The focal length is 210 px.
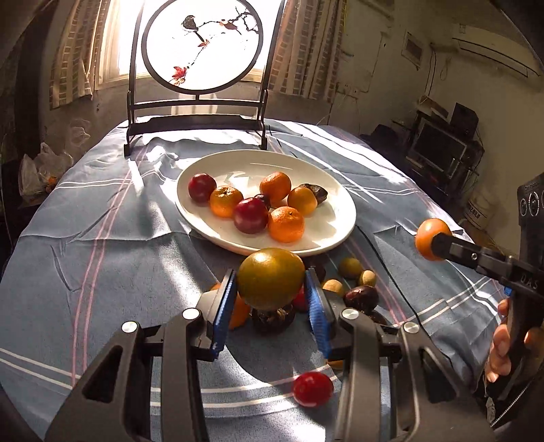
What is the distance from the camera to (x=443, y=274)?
0.25m

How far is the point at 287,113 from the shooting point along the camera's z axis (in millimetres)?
1128

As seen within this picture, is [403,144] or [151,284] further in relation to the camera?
[403,144]

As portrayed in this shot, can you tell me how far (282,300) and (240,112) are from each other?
48.11 inches

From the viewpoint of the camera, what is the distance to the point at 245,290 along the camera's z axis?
0.11m

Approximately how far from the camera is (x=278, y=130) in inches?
25.74

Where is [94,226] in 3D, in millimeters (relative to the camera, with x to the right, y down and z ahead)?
(-237, 5, 209)

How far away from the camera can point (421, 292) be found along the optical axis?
0.21 metres

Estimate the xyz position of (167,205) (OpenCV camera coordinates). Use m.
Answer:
(-0.135, -0.023, 0.252)

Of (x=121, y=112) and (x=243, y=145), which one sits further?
(x=121, y=112)

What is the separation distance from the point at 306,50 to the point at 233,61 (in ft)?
2.33

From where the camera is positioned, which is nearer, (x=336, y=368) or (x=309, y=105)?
(x=336, y=368)

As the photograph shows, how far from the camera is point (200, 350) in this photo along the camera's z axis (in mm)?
63

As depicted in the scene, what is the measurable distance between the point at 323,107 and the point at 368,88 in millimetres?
439

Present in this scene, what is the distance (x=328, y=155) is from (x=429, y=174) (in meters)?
0.87

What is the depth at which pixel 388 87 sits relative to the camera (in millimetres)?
1159

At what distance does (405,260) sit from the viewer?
243 millimetres

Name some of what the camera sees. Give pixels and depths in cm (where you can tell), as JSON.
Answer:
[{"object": "white plate", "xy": [342, 218], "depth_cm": 28.4}, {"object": "dark stand", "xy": [201, 47]}, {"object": "blue striped tablecloth", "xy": [101, 257], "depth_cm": 18.2}, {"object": "large yellow-green citrus", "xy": [270, 279], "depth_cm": 10.7}, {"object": "red tomato", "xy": [313, 388], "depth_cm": 11.0}]
